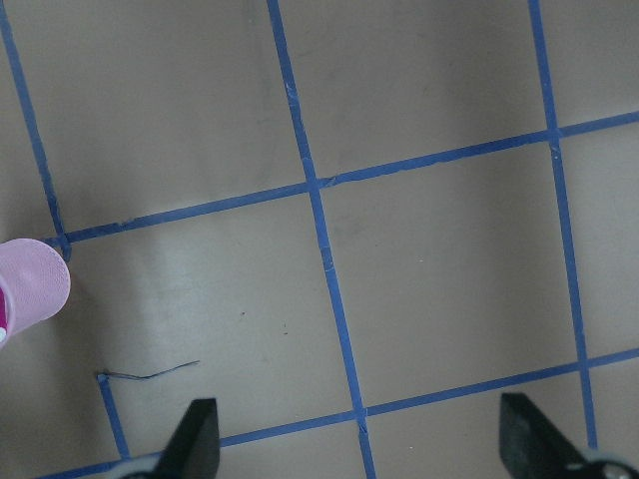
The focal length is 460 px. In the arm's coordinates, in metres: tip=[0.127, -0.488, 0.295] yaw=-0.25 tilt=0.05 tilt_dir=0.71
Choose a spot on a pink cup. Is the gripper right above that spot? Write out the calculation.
Pink cup: at (34, 273)
Where the gripper would land: (326, 276)
Gap right in the image ≈ -0.252 m
Gap up in the image ≈ 0.017 m
Image right, in the arm's axes = (cos(yaw), sin(yaw)) = (cos(-0.25), sin(-0.25)) = (0.969, -0.247)
Image up, in the arm's axes = (-sin(yaw), cos(yaw)) = (0.247, 0.969)
Move = gap right × image right + gap up × image up = -0.252 × (0.969, -0.247) + 0.017 × (0.247, 0.969) = (-0.240, 0.079) m
Target = tip + move = (0.127, -0.488) + (-0.240, 0.079) = (-0.113, -0.409) m
Length of the move = √((-0.240)² + 0.079²) = 0.253 m
Lined up (within 0.02 m)? 0.253 ≥ 0.02, so no
